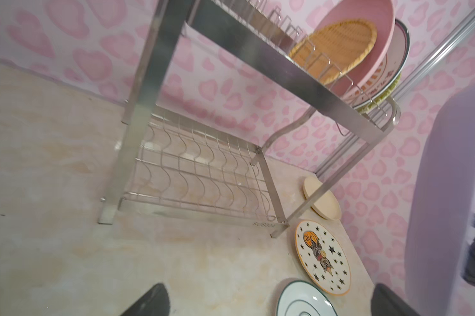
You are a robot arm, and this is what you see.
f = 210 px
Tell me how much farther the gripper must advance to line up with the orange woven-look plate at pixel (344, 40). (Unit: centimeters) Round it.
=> The along-axis distance from the fingertips to the orange woven-look plate at pixel (344, 40) works out to 38 cm.
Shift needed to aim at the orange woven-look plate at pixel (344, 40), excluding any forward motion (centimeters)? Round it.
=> The horizontal and vertical correction to target the orange woven-look plate at pixel (344, 40) is 15 cm right and 12 cm up.
